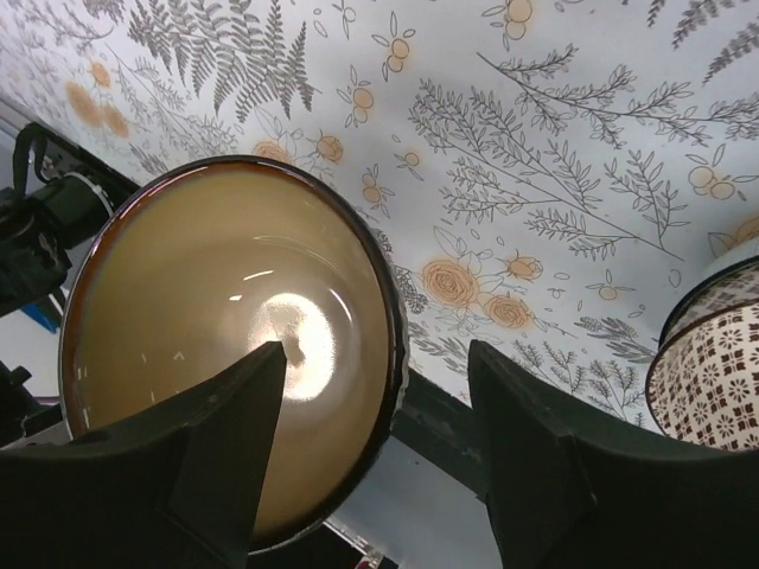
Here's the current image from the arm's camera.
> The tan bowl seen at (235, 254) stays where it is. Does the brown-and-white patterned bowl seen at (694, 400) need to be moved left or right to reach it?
left
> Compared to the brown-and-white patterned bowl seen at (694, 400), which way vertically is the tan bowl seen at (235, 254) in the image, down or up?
up
